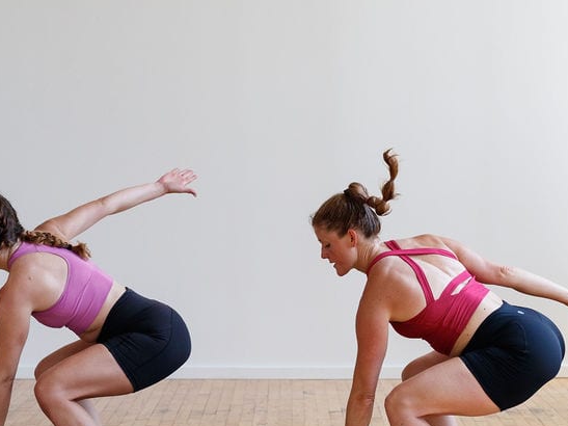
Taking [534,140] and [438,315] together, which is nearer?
[438,315]

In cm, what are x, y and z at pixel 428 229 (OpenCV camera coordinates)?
(78, 9, 619)

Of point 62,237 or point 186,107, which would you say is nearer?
point 62,237

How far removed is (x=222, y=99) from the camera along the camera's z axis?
6144 mm

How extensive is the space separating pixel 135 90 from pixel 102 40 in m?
0.32

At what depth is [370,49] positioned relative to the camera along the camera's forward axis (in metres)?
6.13

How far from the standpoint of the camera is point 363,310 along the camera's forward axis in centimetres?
331

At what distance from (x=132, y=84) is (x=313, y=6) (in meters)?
1.05

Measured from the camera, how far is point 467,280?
3.42 meters

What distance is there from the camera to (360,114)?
242 inches

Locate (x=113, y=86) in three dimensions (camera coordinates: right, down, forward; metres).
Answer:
(-0.91, -0.68, 6.15)

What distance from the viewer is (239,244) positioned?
6176 mm

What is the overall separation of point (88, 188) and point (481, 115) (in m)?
2.14

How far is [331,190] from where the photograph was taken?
6.17 m

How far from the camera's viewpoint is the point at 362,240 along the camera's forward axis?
3.40m

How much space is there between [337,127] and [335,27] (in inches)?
20.9

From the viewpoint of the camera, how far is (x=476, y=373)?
3287 mm

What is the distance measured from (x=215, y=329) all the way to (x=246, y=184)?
808 millimetres

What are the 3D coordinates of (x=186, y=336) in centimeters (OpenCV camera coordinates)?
(-32, 41, 375)

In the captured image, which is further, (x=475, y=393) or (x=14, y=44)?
(x=14, y=44)

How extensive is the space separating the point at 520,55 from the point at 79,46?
2357 millimetres
